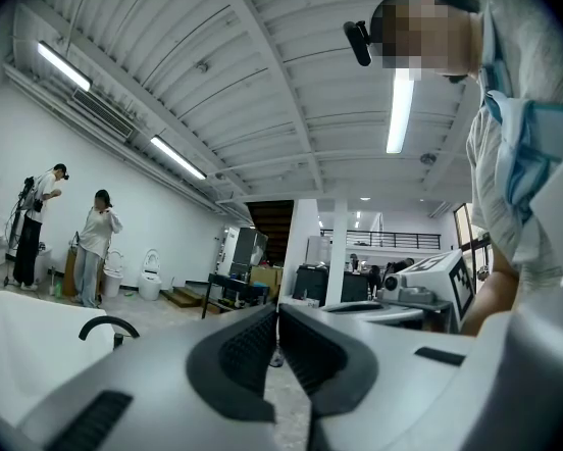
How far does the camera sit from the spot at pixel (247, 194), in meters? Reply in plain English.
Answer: The distance between the lens and the spot at pixel (247, 194) is 3.40 metres.
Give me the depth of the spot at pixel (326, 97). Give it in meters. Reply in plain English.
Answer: As far as I can tell, the spot at pixel (326, 97) is 1.35 metres from the camera.
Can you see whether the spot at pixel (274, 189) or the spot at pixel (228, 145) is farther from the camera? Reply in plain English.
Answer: Of the spot at pixel (274, 189) and the spot at pixel (228, 145), the camera is farther from the spot at pixel (274, 189).
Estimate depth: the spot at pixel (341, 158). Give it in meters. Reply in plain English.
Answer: Along the camera's viewing axis, the spot at pixel (341, 158) is 2.19 metres out.
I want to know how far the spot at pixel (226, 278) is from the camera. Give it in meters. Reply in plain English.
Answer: The spot at pixel (226, 278) is at a depth of 2.31 metres.
